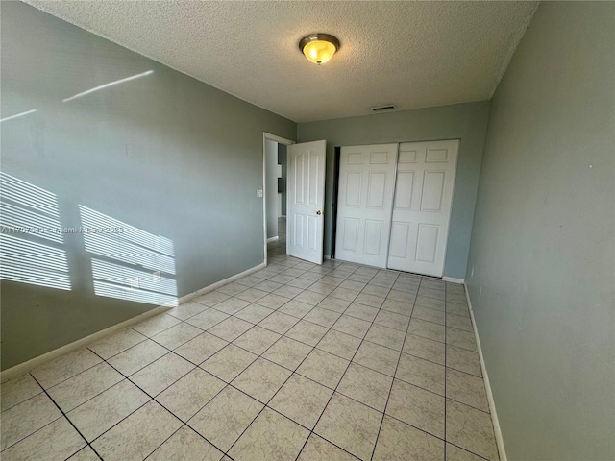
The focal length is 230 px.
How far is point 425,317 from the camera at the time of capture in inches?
96.6

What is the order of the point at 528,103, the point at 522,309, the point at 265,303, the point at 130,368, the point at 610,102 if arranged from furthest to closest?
1. the point at 265,303
2. the point at 130,368
3. the point at 528,103
4. the point at 522,309
5. the point at 610,102

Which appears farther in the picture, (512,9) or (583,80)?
(512,9)

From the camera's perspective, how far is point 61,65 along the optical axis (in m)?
1.67

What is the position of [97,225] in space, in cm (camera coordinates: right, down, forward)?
(-174, -4, 191)

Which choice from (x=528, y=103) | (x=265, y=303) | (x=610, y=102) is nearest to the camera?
(x=610, y=102)

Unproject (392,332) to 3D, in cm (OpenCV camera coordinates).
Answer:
(81, 97, 219)

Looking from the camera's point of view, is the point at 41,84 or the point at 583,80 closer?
the point at 583,80

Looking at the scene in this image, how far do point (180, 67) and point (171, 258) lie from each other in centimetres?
196

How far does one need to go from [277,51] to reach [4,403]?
3098mm

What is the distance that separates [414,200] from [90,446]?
3.97 meters

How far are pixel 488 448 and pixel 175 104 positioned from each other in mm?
3560

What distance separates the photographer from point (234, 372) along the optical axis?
1.69m

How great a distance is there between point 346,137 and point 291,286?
2.60 meters

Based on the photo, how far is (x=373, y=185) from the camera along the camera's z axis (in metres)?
3.82

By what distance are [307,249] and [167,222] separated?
2362 millimetres

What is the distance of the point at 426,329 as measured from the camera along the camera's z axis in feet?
7.34

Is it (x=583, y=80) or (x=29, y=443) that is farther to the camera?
(x=29, y=443)

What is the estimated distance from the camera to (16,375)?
1.61m

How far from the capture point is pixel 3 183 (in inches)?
58.4

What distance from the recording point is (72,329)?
186cm

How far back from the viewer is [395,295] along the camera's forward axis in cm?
296

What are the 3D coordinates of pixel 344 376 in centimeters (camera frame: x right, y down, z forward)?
(27, 106, 167)
